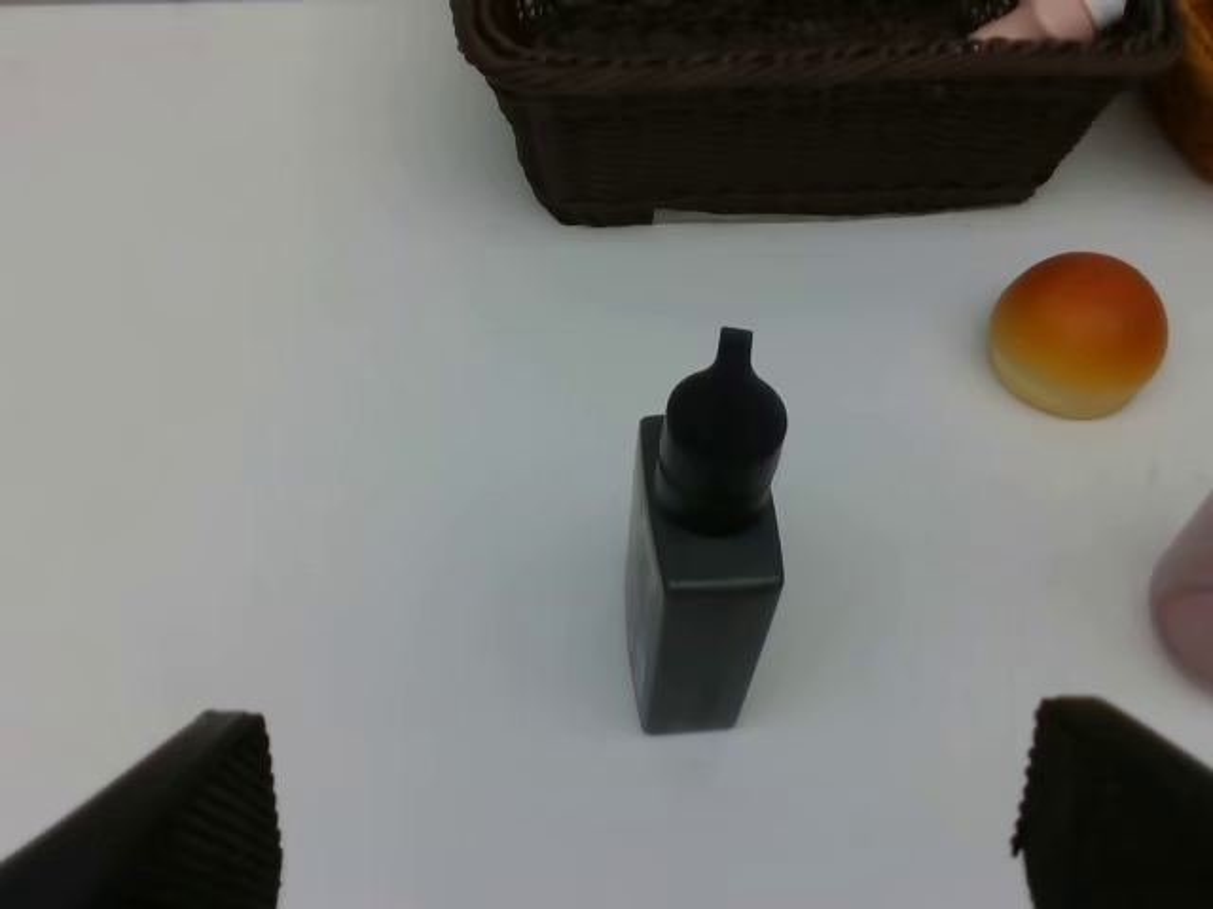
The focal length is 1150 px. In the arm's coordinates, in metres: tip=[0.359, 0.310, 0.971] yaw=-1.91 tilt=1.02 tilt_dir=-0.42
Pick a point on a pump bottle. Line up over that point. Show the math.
Pump bottle: pixel (706, 550)
Where the gripper would land: below the picture
Gap right in the picture ≈ 0.036 m
Gap up in the picture ≈ 0.100 m
Picture right, in the arm's axes = (cos(yaw), sin(yaw)) = (cos(-1.91), sin(-1.91)) = (-0.333, -0.943)
Picture up, in the arm's axes = (-sin(yaw), cos(yaw)) = (0.943, -0.333)
Move = gap right * picture right + gap up * picture up = 0.036 * (-0.333, -0.943) + 0.100 * (0.943, -0.333) = (0.082, -0.067) m
Target = tip + move = (0.359, 0.310) + (0.082, -0.067) = (0.441, 0.243) m
Distance to move = sqrt(0.082^2 + (-0.067)^2) = 0.106 m
Lined up before moving (within 0.02 m)? 0.106 >= 0.02, so no
